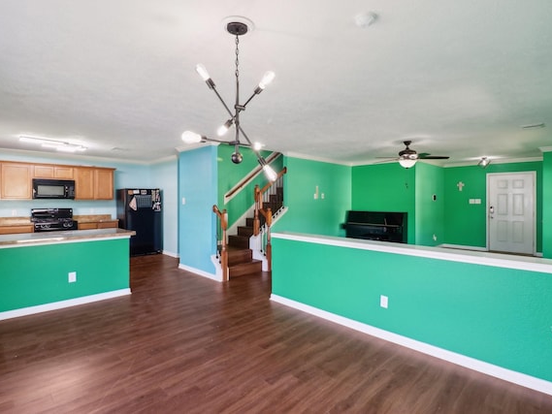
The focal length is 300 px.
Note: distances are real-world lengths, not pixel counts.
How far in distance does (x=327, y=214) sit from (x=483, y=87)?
4926mm

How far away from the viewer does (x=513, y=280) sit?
2.33m

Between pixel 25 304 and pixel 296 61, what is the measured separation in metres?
4.17

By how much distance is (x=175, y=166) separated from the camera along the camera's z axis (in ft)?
23.1

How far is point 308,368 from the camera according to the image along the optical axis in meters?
2.47

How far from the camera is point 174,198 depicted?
710 cm

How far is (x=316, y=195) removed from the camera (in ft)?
23.0

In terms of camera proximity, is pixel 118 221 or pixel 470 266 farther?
pixel 118 221

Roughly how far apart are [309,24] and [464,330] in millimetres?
2675

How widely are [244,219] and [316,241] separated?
3649mm

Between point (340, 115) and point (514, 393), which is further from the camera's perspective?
point (340, 115)

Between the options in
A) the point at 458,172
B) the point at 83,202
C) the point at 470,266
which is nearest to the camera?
the point at 470,266

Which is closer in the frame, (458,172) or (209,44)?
(209,44)

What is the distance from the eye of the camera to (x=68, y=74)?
2.33m

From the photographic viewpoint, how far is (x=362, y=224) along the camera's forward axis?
291 inches

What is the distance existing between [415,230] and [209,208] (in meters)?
4.82

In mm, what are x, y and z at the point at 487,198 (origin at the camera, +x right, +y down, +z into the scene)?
(5352, -218, 7536)

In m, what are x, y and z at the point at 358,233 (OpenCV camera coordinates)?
(2.06, 0.66, 7.44)

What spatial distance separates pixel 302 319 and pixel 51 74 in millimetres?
3342

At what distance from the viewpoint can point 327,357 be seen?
266 cm

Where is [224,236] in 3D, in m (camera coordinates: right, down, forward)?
(-0.89, 0.51, 5.15)

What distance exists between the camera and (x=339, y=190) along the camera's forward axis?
769 cm

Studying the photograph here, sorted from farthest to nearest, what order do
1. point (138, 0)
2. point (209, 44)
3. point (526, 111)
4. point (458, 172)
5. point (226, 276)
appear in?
point (458, 172) → point (226, 276) → point (526, 111) → point (209, 44) → point (138, 0)
